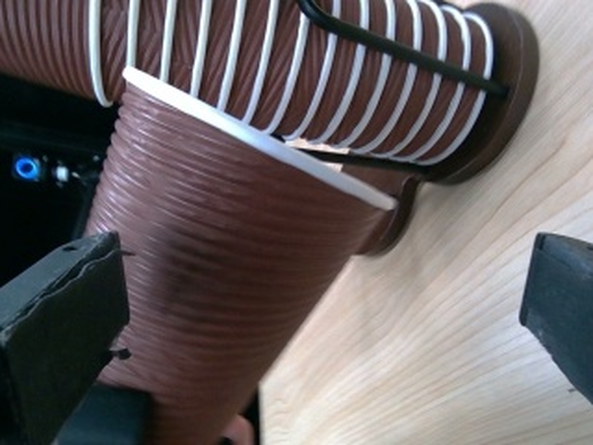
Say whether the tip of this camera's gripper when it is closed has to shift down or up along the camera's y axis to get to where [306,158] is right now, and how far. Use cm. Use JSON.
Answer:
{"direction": "up", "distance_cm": 2.0}

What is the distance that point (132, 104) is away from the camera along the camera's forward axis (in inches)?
3.77

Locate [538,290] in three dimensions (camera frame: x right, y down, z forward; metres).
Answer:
(0.051, 0.014, 0.086)

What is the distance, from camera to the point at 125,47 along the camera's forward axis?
0.163 meters

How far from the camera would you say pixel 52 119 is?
1.342 metres

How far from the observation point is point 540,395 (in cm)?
17.5

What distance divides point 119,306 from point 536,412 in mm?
180

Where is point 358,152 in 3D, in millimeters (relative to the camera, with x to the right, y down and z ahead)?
(36, -41, 237)

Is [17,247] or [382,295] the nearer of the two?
[382,295]

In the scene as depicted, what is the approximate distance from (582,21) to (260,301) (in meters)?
0.196

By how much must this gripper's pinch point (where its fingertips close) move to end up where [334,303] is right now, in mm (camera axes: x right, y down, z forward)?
(28, 68, 262)

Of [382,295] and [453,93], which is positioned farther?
[382,295]

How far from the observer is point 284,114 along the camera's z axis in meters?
0.195

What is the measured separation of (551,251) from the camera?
0.268 feet

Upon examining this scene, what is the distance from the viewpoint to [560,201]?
180mm

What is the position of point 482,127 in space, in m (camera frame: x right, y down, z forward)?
(0.098, -0.050, 0.213)

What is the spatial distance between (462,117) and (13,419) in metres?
0.215

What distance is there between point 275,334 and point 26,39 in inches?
6.10

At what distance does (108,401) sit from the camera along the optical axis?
4.12 inches

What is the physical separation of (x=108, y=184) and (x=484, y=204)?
193 mm

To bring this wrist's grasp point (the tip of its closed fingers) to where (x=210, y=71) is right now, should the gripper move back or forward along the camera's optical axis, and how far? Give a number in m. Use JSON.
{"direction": "forward", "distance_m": 0.062}

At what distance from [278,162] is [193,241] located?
2.8 cm

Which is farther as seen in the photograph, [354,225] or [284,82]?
[284,82]

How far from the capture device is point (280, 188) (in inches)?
3.57

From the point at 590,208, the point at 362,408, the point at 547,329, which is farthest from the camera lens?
the point at 362,408

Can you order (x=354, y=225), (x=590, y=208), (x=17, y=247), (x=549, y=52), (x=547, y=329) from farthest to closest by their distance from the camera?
(x=17, y=247), (x=549, y=52), (x=590, y=208), (x=354, y=225), (x=547, y=329)

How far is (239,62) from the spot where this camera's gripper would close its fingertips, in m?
0.102
